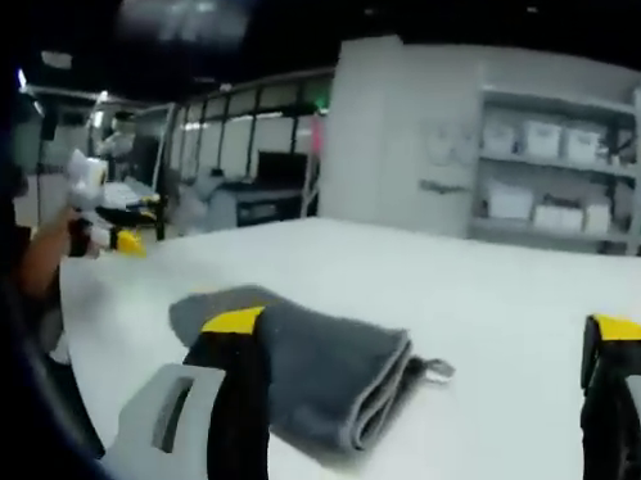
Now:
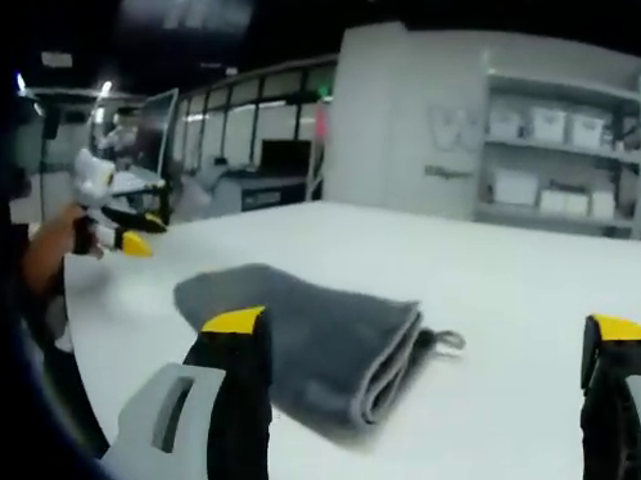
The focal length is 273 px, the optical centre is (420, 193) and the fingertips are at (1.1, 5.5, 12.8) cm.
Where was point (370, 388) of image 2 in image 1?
[359, 415]
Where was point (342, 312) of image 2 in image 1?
[333, 337]
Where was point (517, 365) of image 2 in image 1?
[506, 390]
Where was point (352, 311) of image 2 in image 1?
[344, 336]
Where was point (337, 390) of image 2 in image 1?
[327, 416]
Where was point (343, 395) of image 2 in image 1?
[333, 421]
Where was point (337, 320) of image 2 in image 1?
[328, 345]
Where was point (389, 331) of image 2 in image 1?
[380, 358]
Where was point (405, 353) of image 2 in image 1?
[394, 382]
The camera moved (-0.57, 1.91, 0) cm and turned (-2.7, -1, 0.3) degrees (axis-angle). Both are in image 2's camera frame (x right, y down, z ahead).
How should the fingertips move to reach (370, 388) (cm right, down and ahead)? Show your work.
Same point in image 1: (359, 415)
Lens distortion: too large to triangulate
Estimated depth ≈ 18.4 cm
Right of the camera ≈ -4.2 cm
Down from the camera ≈ 16.3 cm
Offset = (right, down, depth) - fingertips = (-4.2, 16.3, 18.4) - (1.1, 5.5, 12.8) = (-5.3, 10.8, 5.6) cm
Would closing now pinch that exact spot? no
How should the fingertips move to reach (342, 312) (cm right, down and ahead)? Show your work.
Same point in image 1: (333, 337)
Lens distortion: too large to triangulate
Estimated depth ≈ 29.3 cm
Right of the camera ≈ -9.2 cm
Down from the camera ≈ 14.1 cm
Offset = (right, down, depth) - fingertips = (-9.2, 14.1, 29.3) - (1.1, 5.5, 12.8) = (-10.3, 8.6, 16.5) cm
Would closing now pinch that exact spot? no
